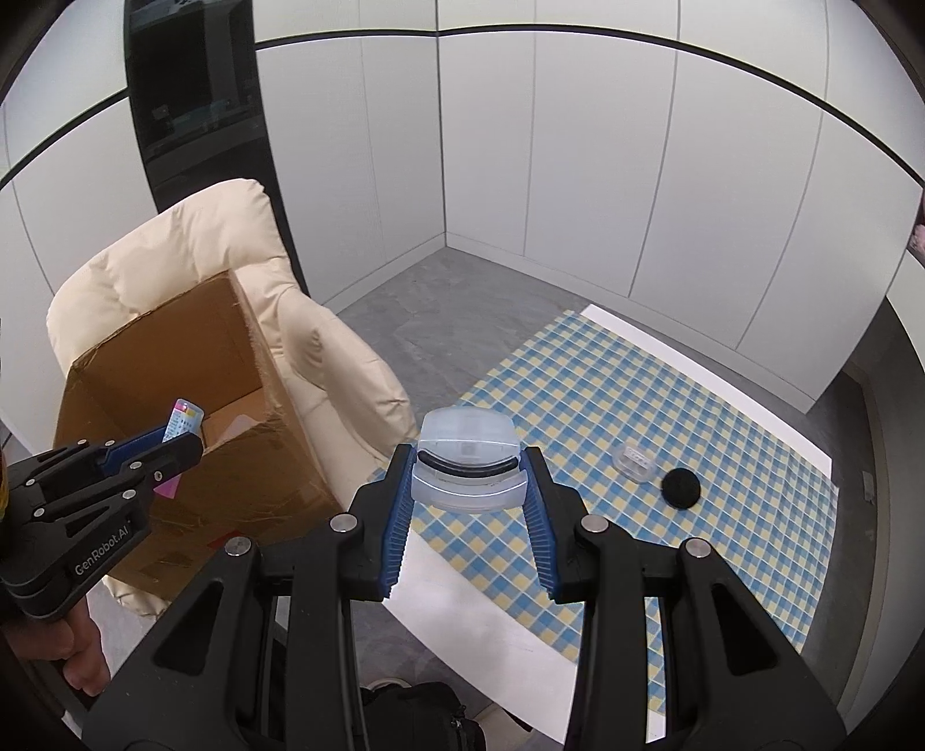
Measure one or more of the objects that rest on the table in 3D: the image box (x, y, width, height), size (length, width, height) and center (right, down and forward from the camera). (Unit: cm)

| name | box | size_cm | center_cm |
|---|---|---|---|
| small clear plastic box | [611, 441, 46, 42] | [6.1, 5.0, 1.7] | [20.4, 10.2, 38.0] |

